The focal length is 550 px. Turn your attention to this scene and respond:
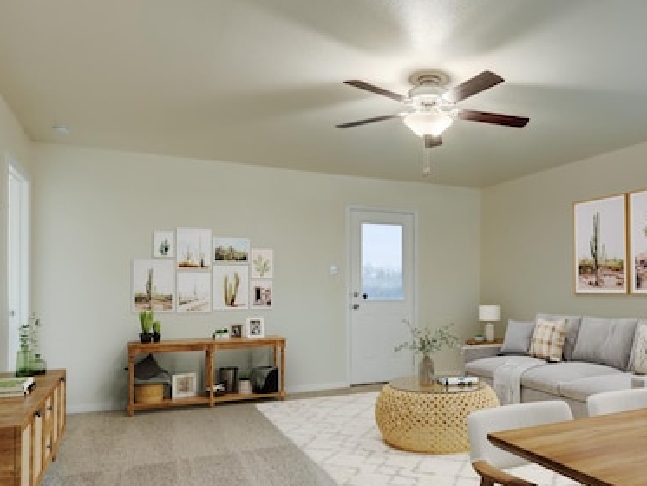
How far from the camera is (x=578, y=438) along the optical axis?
1547 mm

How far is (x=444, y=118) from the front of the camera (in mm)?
3541

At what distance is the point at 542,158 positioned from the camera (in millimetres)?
5511

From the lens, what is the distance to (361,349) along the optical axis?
6580 mm

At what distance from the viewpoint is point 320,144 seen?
17.5 feet

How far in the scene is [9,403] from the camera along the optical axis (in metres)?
3.05

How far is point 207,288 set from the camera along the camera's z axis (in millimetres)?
6041

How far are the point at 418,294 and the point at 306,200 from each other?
5.99 ft

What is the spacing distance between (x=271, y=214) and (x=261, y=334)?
1.34 meters

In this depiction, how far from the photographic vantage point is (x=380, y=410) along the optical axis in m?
3.96

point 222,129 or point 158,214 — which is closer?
point 222,129

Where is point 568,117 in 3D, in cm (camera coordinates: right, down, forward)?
(194, -100, 417)

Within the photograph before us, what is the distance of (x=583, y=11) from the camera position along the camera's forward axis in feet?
8.64

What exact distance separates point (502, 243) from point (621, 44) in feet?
13.2

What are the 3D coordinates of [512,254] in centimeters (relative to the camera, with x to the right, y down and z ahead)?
(235, 13, 651)

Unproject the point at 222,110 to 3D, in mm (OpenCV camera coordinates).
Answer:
(-723, -990, 4442)

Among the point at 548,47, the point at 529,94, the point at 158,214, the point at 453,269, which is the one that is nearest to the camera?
the point at 548,47

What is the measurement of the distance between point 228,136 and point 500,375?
3309 millimetres

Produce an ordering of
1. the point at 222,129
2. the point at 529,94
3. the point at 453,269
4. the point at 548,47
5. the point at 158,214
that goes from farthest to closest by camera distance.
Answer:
the point at 453,269, the point at 158,214, the point at 222,129, the point at 529,94, the point at 548,47

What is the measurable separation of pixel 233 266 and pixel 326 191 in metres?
1.39

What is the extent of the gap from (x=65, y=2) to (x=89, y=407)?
3.95m

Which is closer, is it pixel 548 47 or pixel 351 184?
pixel 548 47

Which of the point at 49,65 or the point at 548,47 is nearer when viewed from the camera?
the point at 548,47
